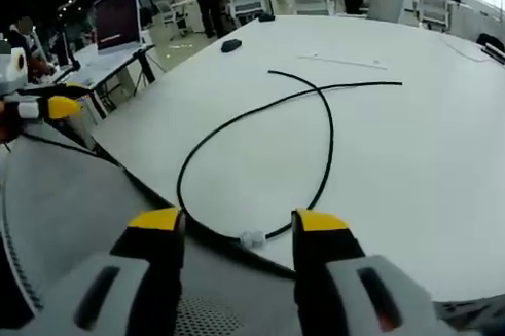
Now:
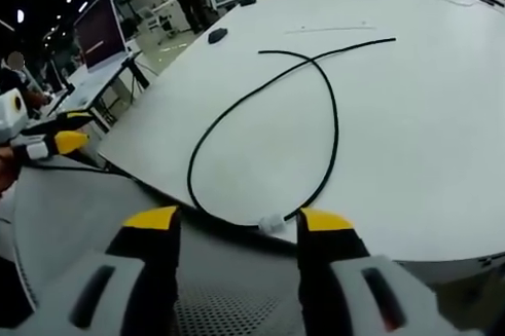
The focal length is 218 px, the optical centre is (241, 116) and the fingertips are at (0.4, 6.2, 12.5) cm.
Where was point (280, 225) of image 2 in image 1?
[260, 242]
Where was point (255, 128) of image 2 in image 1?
[252, 146]
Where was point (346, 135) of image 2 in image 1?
[338, 167]
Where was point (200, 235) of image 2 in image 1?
[187, 240]
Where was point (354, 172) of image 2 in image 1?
[340, 203]
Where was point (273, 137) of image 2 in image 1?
[267, 157]
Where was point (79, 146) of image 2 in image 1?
[70, 115]
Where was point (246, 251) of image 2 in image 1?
[226, 261]
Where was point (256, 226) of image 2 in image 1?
[238, 239]
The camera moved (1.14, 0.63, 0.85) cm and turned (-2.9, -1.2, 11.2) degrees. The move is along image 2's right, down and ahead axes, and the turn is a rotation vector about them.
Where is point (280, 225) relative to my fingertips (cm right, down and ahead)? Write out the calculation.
In image 1: (260, 242)
Lens distortion: too large to triangulate
Depth by eye ≈ 24.7 cm
Right of the camera ≈ 4.9 cm
Down from the camera ≈ 13.7 cm
Offset = (right, down, depth) − fingertips = (4.9, 13.7, 24.7) − (0.4, 6.2, 12.5) = (4.5, 7.5, 12.2) cm
Between the fingers? no
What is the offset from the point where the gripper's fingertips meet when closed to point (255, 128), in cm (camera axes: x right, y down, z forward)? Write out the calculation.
In image 1: (252, 146)
Lens distortion: small
With the camera's turn undone = (252, 146) rotated by (2.9, 1.2, -11.2) degrees = (261, 132)
Disparity in x = 261 − 255 = 6 px, too small to triangulate
Depth by eye ≈ 38.9 cm
Right of the camera = (x − centre x) × depth / focal length = (255 − 241) × 38.9 / 218 = 2.5 cm
Down from the camera = (y − centre y) × depth / focal length = (128 − 116) × 38.9 / 218 = 2.1 cm
Offset = (right, down, depth) − fingertips = (2.5, 2.1, 38.9) − (0.4, 6.2, 12.5) = (2.1, -4.1, 26.4) cm
Between the fingers? no
